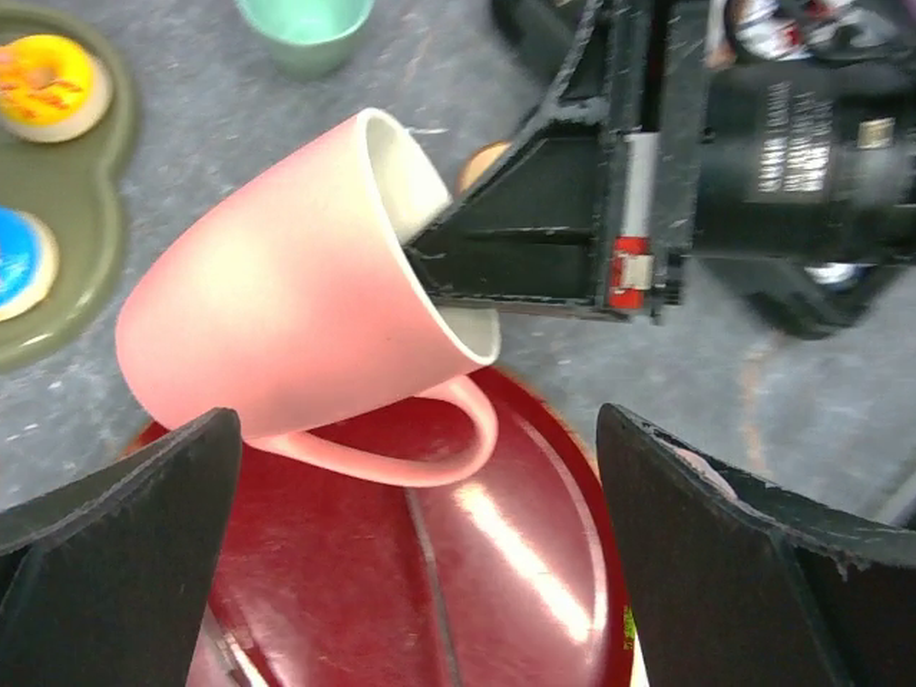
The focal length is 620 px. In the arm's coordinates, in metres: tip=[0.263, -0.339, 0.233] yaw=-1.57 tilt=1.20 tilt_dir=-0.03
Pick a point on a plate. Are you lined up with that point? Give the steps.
Plate: pixel (496, 574)
Going straight down, the gripper lands at: (403, 461)
Error right in the picture ≈ 0.060 m
Error up in the picture ≈ -0.042 m
Picture right, in the arm's axes = (cos(yaw), sin(yaw)) = (cos(-1.57), sin(-1.57)) = (0.001, -1.000)
Picture up, in the arm's axes = (-sin(yaw), cos(yaw)) = (1.000, 0.001)
Move = error right · picture right + error up · picture up = 0.060 · (0.001, -1.000) + (-0.042) · (1.000, 0.001) = (-0.042, -0.060) m
New position = tip + move = (0.263, -0.339) + (-0.042, -0.060) = (0.221, -0.399) m
Length of the move = √((-0.042)² + (-0.060)²) = 0.073 m
Lined up (within 0.02 m)? 0.073 ≥ 0.02, so no
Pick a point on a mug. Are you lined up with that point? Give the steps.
Mug: pixel (296, 316)
Going straight down, the gripper lands at: (403, 461)
Error right in the picture ≈ -0.031 m
Error up in the picture ≈ 0.029 m
Picture right, in the arm's axes = (cos(yaw), sin(yaw)) = (cos(-1.57), sin(-1.57)) = (0.001, -1.000)
Picture up, in the arm's axes = (-sin(yaw), cos(yaw)) = (1.000, 0.001)
Move = error right · picture right + error up · picture up = -0.031 · (0.001, -1.000) + 0.029 · (1.000, 0.001) = (0.029, 0.031) m
New position = tip + move = (0.263, -0.339) + (0.029, 0.031) = (0.292, -0.308) m
Length of the move = √(0.029² + 0.031²) = 0.042 m
Lined up (within 0.02 m)? 0.042 ≥ 0.02, so no
